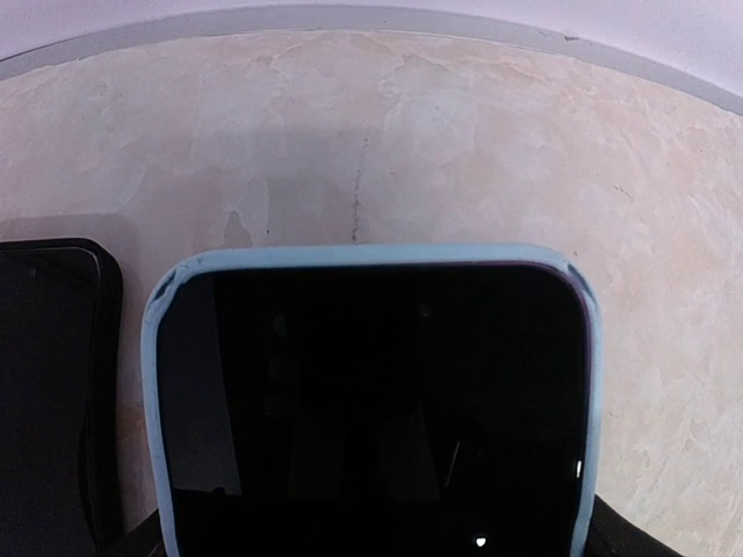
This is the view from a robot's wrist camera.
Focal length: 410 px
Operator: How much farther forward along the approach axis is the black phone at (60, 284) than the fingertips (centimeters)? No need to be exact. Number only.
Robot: 2
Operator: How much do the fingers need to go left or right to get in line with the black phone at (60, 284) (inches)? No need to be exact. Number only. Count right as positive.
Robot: -4
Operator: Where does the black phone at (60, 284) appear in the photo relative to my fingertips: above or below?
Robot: above
